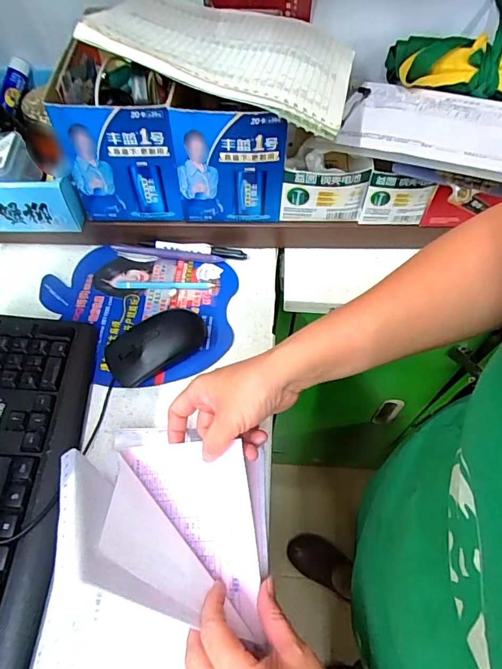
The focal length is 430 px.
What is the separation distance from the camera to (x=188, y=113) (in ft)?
1.343

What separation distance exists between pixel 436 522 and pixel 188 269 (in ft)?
1.319

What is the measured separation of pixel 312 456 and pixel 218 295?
771 mm

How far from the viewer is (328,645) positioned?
95.4 centimetres

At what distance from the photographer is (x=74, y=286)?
0.528 meters

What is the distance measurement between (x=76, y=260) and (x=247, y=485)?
14.69 inches

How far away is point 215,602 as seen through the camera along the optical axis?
0.993 feet

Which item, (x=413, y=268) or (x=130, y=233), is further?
(x=130, y=233)

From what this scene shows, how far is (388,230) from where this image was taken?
0.541m

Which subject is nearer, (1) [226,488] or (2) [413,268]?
(2) [413,268]

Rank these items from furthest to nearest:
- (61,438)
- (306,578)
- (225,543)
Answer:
(306,578)
(61,438)
(225,543)

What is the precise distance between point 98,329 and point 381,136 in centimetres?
38.2

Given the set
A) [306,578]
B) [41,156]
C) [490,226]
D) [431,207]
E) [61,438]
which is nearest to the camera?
[490,226]

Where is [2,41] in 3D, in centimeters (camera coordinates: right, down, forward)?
(-32.8, -38.7, 56.4)

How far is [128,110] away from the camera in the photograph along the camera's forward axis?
1.358 feet

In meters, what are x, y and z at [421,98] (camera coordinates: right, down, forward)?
(0.203, -0.281, 0.508)

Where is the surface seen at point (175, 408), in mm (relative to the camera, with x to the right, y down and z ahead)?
(-67, 66, 379)

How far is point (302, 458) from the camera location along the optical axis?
3.840 feet

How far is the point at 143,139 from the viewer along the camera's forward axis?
0.441 m

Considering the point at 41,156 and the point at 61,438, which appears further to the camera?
the point at 41,156

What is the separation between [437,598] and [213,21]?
22.87 inches

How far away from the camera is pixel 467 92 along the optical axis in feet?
1.637

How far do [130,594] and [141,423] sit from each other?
0.184 m
